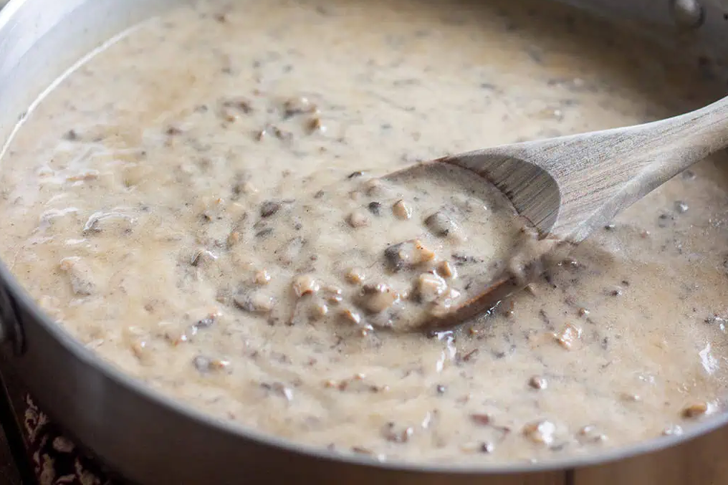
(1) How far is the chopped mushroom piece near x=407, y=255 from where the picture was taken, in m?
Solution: I'd say 0.408 metres.
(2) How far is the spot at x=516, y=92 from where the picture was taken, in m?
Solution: I'd say 0.491 metres.
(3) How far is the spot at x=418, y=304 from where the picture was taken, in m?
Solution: I'd say 0.398 metres.
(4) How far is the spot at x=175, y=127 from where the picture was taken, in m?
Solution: I'd say 0.461 metres.
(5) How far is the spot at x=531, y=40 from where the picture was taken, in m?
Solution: I'd say 0.521 metres.
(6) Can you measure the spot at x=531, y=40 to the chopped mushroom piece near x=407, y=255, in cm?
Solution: Approximately 14.3 centimetres.
